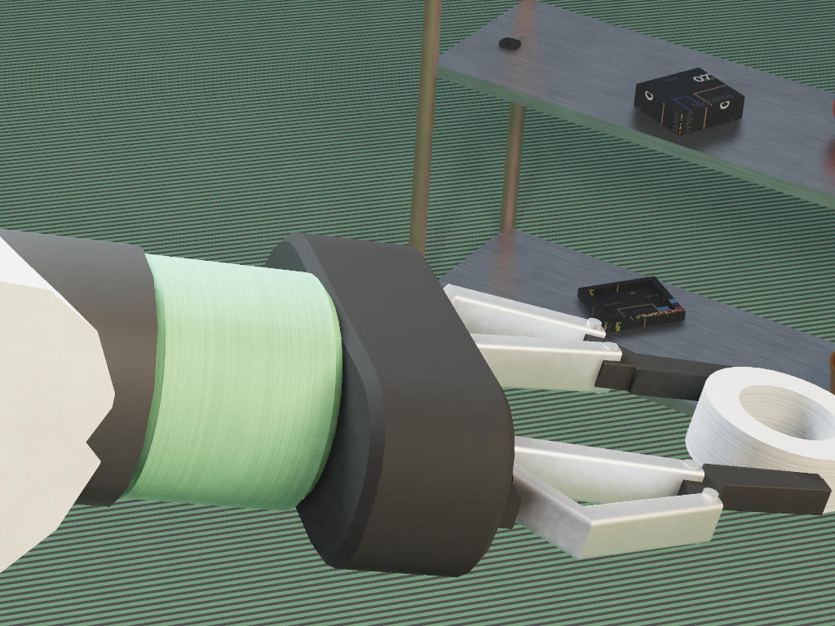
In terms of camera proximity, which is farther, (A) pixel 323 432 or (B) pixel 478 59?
(B) pixel 478 59

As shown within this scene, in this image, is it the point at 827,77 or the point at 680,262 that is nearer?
the point at 680,262

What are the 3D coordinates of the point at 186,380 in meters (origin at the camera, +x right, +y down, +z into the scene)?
(-0.061, 0.018, 0.681)

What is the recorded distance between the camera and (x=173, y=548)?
2483mm

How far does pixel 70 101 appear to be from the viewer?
10.704ft

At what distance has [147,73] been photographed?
3.341 meters

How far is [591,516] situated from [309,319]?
3.68 inches

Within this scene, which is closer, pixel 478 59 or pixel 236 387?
pixel 236 387

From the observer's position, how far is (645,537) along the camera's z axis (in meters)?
0.711

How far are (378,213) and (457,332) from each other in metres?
2.345

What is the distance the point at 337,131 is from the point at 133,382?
2.574 metres

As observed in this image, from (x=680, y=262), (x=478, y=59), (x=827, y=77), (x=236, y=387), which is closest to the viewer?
(x=236, y=387)

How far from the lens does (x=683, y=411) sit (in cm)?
273.4

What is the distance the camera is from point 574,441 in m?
2.679

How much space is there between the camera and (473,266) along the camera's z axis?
2.944m

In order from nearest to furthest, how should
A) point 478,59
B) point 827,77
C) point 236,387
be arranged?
point 236,387, point 478,59, point 827,77

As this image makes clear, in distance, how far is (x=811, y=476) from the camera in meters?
0.760

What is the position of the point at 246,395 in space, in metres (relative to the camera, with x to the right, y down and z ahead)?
(-0.046, 0.022, 0.687)

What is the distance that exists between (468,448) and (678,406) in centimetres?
206.9

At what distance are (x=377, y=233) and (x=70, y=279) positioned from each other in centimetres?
234.9

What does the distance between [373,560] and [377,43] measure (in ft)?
9.179

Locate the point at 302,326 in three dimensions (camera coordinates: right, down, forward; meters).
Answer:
(-0.031, 0.004, 0.699)

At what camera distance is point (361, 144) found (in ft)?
10.528
